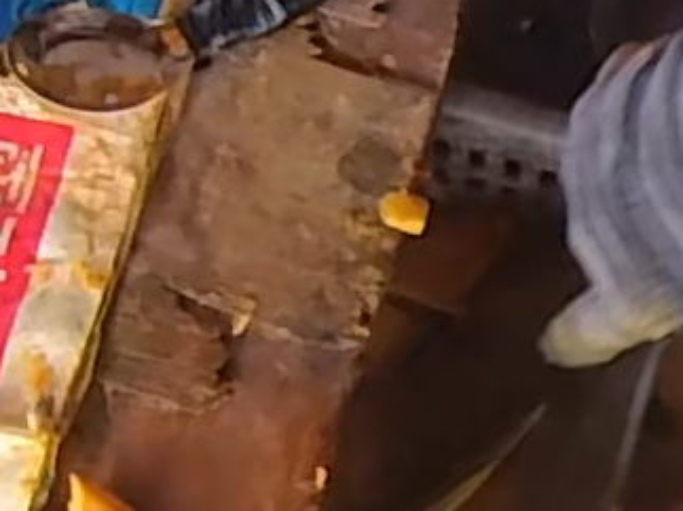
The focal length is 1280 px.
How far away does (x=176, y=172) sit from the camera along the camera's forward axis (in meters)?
0.427

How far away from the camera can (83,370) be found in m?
0.411

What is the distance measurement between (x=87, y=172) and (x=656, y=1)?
45.3cm

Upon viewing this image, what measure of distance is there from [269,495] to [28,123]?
0.483ft

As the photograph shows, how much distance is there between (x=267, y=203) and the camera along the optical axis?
1.370 ft

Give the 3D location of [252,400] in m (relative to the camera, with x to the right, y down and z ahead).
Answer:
(-0.027, 0.044, 0.403)

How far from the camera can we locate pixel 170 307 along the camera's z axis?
0.414 m

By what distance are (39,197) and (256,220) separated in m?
0.072

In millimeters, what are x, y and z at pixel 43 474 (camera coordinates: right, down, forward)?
(-90, 66, 403)

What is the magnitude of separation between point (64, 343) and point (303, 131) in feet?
0.331

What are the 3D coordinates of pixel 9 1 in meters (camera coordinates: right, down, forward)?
(-0.113, -0.088, 0.445)

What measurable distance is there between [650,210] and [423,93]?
0.094 metres

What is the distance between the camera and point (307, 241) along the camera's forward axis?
41.2 cm

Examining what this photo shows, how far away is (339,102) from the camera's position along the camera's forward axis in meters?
0.426

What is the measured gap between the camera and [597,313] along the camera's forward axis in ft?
1.300

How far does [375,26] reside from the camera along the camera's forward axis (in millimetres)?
432

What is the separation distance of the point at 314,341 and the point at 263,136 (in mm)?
72

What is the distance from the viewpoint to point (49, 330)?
414mm
